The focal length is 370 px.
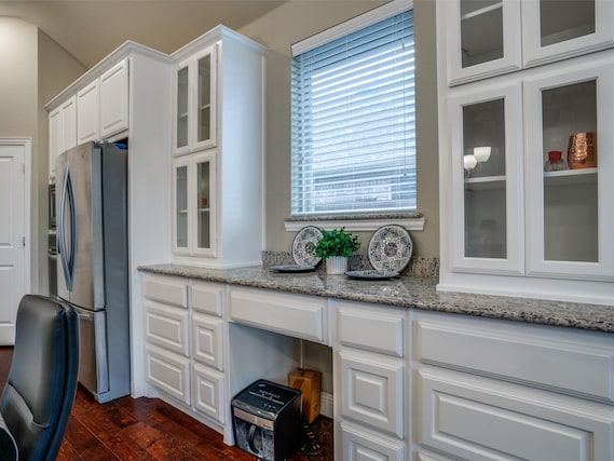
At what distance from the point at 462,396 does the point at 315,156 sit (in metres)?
1.76

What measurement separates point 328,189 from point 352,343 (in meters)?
1.21

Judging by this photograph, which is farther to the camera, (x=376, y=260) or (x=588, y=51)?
(x=376, y=260)

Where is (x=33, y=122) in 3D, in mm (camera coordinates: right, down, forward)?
(-2900, -1145, 3924)

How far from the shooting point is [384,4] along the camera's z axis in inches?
86.4

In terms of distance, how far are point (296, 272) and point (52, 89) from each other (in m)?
3.72

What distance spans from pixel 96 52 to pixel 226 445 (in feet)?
13.1

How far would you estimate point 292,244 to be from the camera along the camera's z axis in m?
2.57

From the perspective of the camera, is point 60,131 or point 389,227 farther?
point 60,131

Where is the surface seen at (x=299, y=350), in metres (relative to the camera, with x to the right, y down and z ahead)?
(-0.05, 0.80, 2.50)

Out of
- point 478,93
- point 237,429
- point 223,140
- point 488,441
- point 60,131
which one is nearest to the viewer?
point 488,441

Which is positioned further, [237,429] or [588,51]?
[237,429]

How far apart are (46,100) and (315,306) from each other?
160 inches

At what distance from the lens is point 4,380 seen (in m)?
2.97

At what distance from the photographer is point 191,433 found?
7.19 feet

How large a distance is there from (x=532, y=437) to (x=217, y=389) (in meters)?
1.56

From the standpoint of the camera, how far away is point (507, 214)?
1.44 meters

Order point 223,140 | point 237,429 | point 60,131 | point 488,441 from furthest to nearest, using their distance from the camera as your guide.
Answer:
1. point 60,131
2. point 223,140
3. point 237,429
4. point 488,441

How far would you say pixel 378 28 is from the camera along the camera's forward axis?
2.27 metres

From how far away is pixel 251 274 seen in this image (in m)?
2.19

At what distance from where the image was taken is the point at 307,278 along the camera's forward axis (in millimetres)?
2049

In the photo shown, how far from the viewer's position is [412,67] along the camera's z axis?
6.94ft

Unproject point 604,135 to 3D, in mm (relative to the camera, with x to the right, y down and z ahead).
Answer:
(992, -316, 1262)
